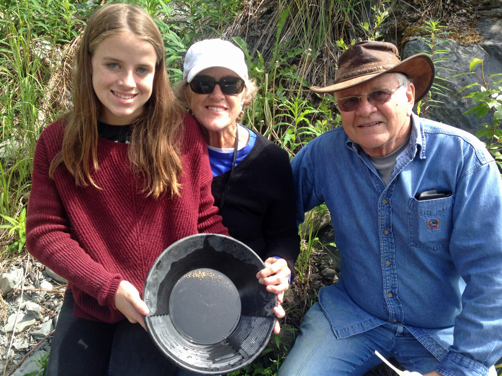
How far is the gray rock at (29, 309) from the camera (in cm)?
265.8
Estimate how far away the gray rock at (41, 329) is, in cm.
257.4
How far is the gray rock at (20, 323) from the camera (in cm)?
260.7
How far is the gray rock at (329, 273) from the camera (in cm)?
281.1
